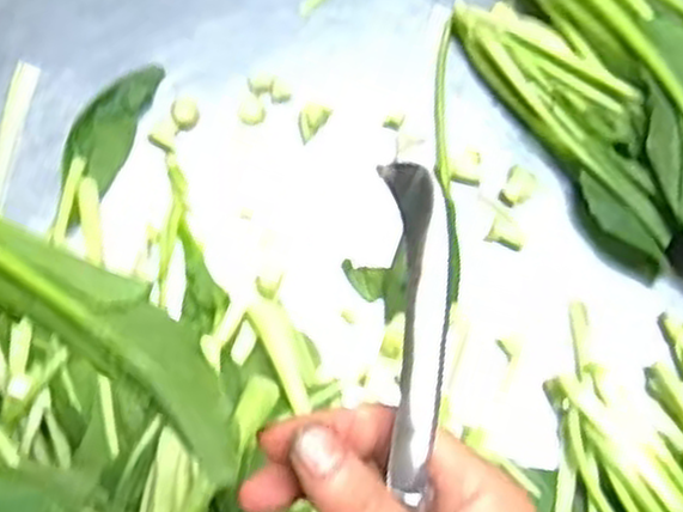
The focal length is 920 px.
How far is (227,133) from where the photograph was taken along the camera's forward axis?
0.624m

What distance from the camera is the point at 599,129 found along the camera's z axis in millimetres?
612

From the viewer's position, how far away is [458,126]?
0.638 metres

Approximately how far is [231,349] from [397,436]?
264 mm

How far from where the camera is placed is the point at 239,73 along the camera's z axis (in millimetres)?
636

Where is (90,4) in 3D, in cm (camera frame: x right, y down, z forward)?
(-18.0, -18.0, 64.3)

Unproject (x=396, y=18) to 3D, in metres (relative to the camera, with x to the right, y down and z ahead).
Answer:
(0.038, -0.169, 0.651)

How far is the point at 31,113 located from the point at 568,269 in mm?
379

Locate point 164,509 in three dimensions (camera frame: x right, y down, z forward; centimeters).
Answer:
(-9.3, 13.2, 47.8)

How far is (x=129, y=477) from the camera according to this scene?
50.5cm

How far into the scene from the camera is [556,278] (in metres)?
0.622

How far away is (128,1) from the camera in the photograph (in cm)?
64.5

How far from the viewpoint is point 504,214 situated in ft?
2.046

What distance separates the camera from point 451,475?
309 mm
